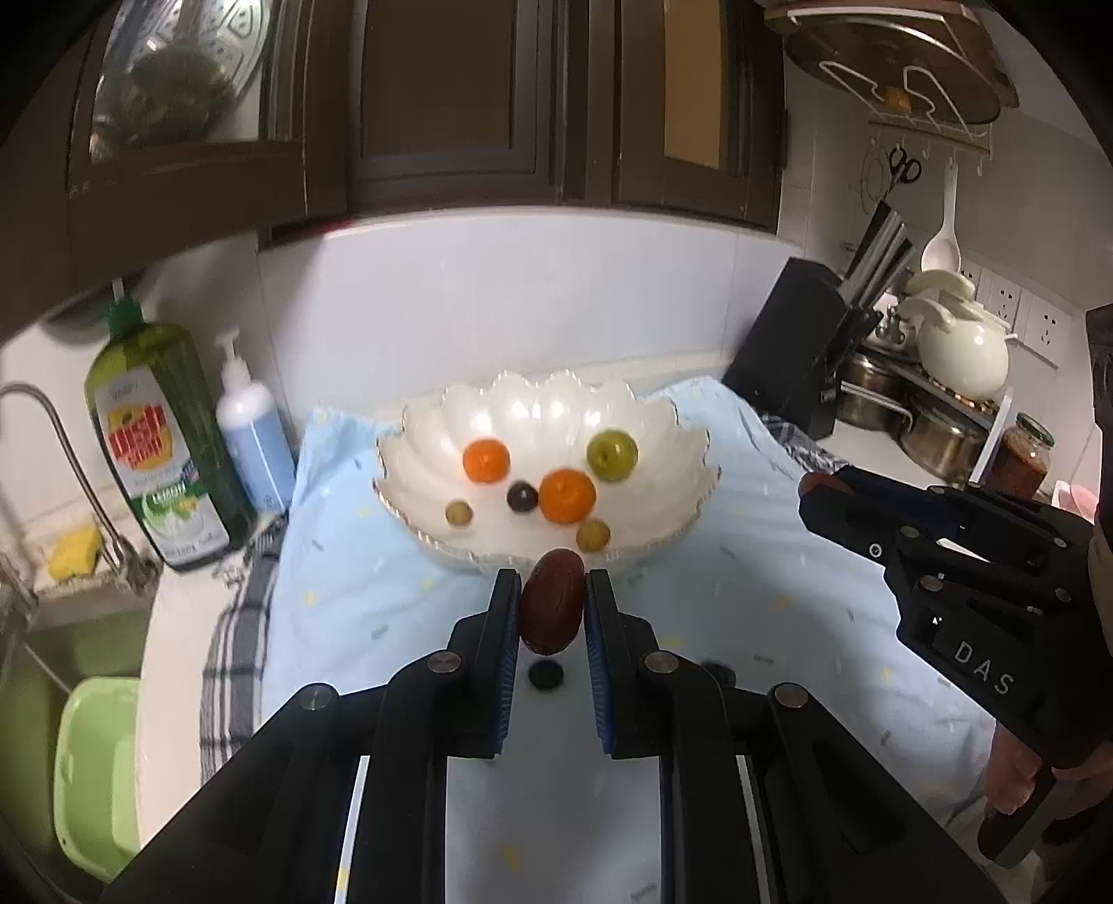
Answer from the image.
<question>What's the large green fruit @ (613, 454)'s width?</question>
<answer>about 48 mm</answer>
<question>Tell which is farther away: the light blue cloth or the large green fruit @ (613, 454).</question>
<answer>the large green fruit</answer>
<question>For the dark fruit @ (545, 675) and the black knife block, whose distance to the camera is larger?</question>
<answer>the black knife block</answer>
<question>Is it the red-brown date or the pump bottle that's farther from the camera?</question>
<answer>the pump bottle</answer>
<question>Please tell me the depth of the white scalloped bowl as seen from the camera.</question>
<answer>about 400 mm</answer>
